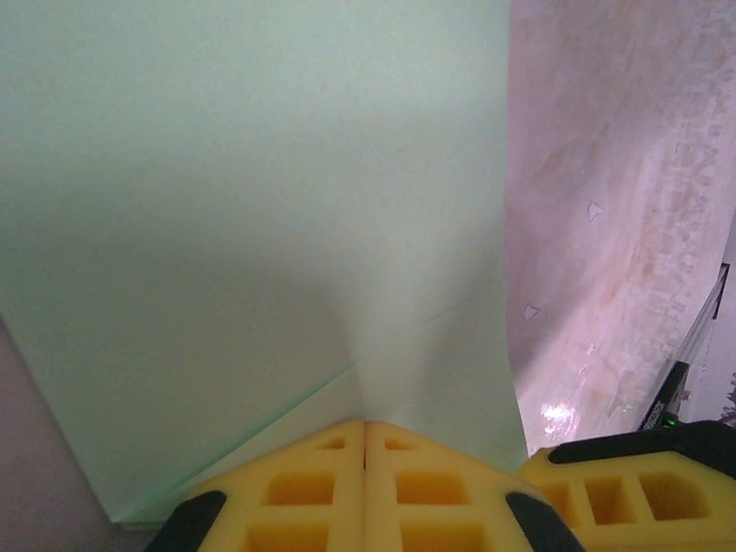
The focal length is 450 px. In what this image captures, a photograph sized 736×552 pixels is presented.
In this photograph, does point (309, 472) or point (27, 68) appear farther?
point (309, 472)

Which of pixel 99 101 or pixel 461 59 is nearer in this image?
pixel 99 101

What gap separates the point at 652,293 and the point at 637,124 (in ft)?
0.454

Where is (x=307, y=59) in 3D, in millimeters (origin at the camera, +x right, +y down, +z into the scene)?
(-8, -32, 66)

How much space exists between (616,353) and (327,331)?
0.222m

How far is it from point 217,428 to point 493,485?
42mm

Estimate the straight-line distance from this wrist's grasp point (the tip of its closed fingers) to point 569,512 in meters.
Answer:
0.048

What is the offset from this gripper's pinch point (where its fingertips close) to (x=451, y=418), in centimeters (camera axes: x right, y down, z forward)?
(2.3, 0.2, 2.6)

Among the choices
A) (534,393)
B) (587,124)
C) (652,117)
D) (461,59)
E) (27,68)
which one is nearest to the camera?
(27,68)

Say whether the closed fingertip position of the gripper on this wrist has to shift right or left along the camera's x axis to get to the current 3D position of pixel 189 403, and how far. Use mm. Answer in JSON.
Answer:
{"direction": "left", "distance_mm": 26}

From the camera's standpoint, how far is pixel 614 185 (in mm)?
178

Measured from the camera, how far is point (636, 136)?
0.600 ft

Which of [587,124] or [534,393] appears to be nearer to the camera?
[587,124]

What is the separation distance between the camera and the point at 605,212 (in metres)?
0.178

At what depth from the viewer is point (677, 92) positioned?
0.702 ft

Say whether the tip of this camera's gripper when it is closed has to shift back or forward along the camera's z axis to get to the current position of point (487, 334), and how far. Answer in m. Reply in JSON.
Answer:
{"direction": "forward", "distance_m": 0.030}

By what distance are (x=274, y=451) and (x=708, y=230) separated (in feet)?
1.474

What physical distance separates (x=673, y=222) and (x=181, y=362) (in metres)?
0.306

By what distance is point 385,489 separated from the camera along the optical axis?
65 mm

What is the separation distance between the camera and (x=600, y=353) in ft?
0.726

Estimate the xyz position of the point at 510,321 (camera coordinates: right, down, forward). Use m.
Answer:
(0.045, 0.013, 0.137)

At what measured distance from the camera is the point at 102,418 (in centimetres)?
5.7

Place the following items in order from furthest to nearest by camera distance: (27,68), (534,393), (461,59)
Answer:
(534,393), (461,59), (27,68)

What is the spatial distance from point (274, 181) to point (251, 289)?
16 millimetres

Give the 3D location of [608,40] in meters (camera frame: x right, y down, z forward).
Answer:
(0.079, -0.076, 0.141)

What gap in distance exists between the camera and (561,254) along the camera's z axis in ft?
0.508

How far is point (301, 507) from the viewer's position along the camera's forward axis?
0.199 ft
